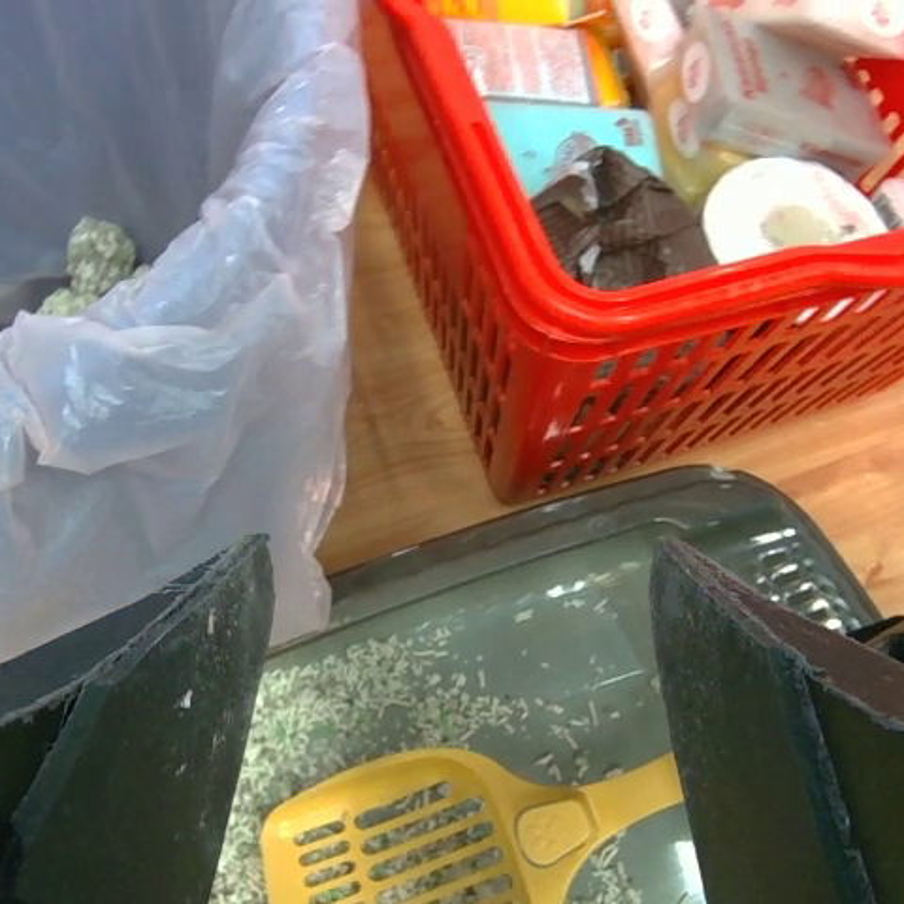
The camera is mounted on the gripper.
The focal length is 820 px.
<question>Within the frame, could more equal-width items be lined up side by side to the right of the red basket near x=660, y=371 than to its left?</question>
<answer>No.</answer>
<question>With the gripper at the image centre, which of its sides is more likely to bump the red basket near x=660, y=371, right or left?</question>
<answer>Right.</answer>
